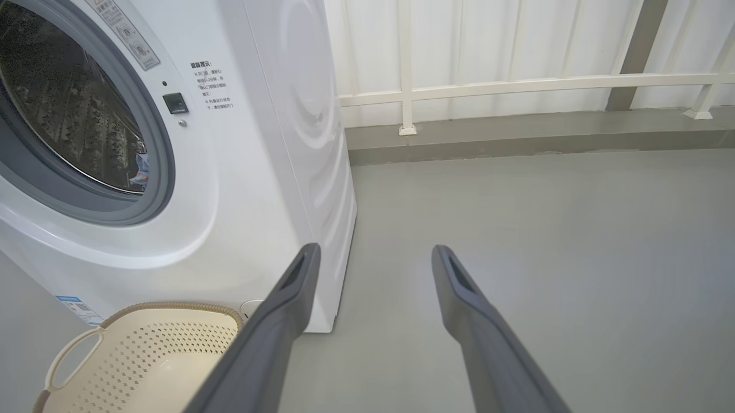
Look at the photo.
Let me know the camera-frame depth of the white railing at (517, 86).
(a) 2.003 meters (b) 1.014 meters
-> (b) 1.014 meters
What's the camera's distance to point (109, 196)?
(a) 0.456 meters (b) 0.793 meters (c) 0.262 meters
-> (a) 0.456 meters
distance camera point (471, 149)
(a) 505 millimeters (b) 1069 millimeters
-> (b) 1069 millimeters
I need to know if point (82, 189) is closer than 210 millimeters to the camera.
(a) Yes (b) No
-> (b) No
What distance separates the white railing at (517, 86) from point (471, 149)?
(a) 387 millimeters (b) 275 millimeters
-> (b) 275 millimeters
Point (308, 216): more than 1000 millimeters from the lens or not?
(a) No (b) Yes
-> (a) No
